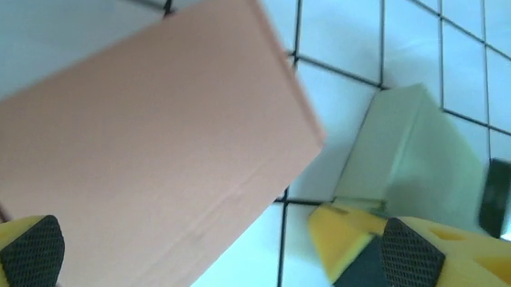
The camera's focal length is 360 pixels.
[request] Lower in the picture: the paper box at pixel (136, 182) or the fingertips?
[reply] the fingertips
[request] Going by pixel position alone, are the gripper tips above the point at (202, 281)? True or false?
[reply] true
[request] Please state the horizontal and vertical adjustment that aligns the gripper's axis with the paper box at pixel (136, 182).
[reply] left by 3.5 cm / down by 2.4 cm
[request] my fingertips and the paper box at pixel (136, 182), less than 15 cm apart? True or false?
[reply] true
